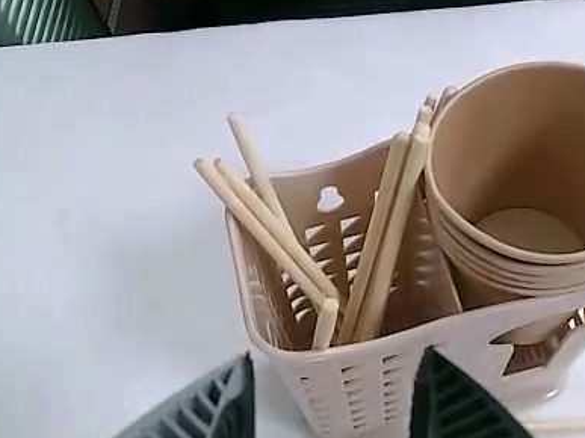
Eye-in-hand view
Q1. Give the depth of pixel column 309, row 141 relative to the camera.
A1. 45.2 centimeters.

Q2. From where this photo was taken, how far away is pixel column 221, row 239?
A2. 42.4 centimeters.

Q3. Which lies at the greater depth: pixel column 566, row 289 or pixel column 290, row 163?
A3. Pixel column 290, row 163.

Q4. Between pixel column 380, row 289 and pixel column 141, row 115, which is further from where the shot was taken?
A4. Pixel column 141, row 115.

